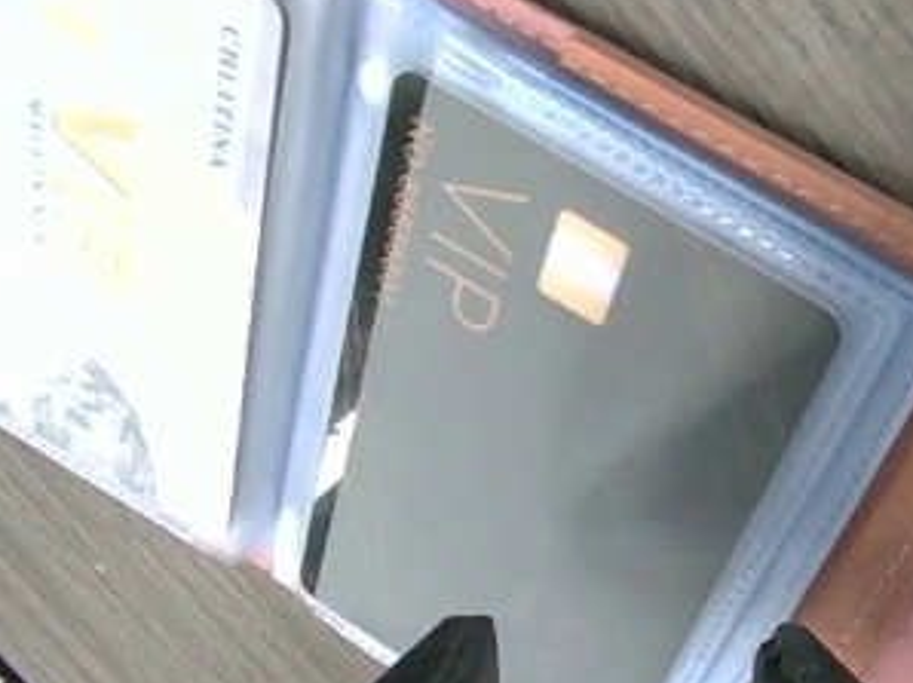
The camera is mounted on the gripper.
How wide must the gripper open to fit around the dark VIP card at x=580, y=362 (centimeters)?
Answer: I'd estimate 5.2 cm.
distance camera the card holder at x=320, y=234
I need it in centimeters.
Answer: The card holder at x=320, y=234 sits about 15.1 cm away.
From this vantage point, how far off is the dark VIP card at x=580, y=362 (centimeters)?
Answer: It's roughly 14.5 cm from the lens.
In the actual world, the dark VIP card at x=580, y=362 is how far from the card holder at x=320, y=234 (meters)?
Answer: Straight line: 0.034 m.
